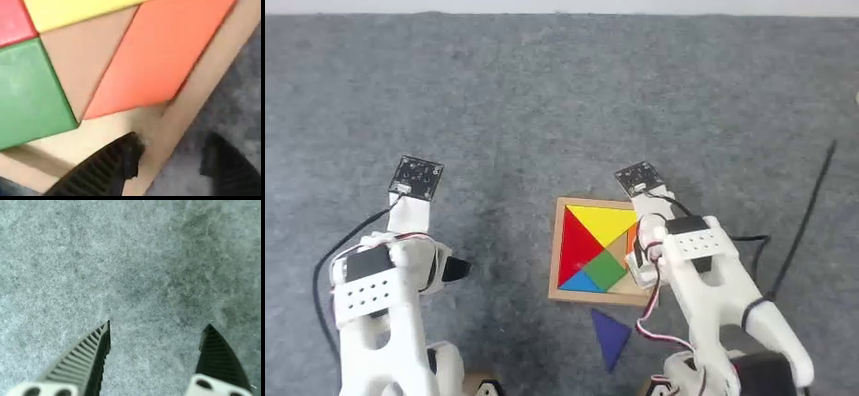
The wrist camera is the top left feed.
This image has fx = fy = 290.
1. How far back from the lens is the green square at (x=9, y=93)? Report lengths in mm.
About 112 millimeters.
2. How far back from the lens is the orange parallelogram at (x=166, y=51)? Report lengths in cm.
About 10.2 centimeters from the camera.
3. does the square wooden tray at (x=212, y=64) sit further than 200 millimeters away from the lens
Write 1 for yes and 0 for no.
0
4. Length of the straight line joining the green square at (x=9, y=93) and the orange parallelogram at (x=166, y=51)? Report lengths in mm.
60 millimeters or so.
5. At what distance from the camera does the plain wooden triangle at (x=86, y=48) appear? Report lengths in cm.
About 10.5 centimeters.
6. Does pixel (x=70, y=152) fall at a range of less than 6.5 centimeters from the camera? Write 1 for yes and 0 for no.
0
